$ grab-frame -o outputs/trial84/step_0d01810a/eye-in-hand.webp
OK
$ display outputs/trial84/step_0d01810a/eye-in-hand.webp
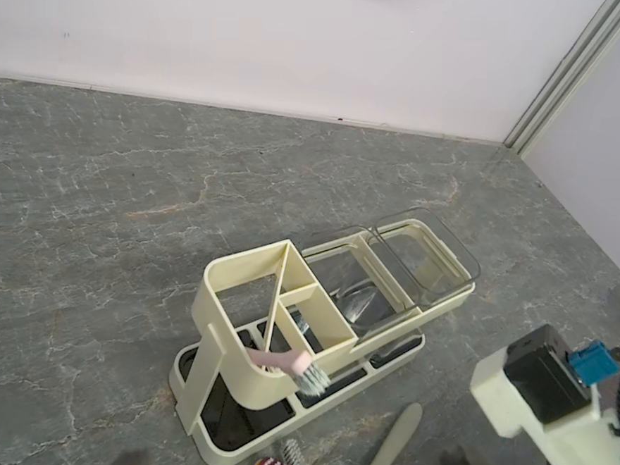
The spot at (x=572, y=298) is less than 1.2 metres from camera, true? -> yes
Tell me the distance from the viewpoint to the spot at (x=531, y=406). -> 0.230 metres.
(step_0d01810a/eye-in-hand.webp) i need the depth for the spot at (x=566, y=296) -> The depth is 0.626 metres.
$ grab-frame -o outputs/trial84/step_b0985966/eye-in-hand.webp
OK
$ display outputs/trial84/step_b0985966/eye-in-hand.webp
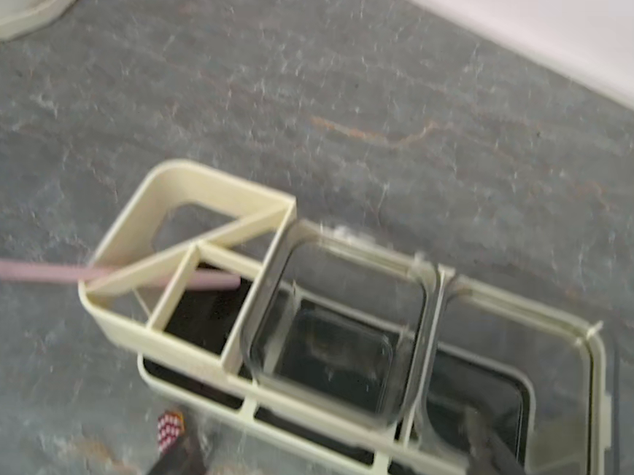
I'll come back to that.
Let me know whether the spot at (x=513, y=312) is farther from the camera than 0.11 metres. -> yes
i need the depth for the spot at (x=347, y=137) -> Around 0.408 metres.
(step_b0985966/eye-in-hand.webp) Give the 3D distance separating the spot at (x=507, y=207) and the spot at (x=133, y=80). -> Just about 0.333 metres.
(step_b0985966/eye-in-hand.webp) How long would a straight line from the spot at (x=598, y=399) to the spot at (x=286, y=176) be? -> Straight line: 0.250 metres.
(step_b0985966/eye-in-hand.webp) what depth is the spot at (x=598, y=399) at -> Approximately 0.216 metres.
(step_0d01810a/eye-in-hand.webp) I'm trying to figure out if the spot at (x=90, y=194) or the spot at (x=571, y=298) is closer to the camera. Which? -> The spot at (x=90, y=194) is closer.
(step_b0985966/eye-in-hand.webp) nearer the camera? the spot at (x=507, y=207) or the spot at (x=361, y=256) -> Going with the spot at (x=361, y=256).
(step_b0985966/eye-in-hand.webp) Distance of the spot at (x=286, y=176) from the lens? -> About 0.386 metres from the camera.
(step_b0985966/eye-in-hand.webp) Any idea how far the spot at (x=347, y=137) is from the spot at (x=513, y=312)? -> The distance is about 0.215 metres.
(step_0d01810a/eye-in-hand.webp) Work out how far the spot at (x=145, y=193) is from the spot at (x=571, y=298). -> Roughly 0.533 metres in a straight line.
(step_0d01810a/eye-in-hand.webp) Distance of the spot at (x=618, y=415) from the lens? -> Somewhere near 0.226 metres.
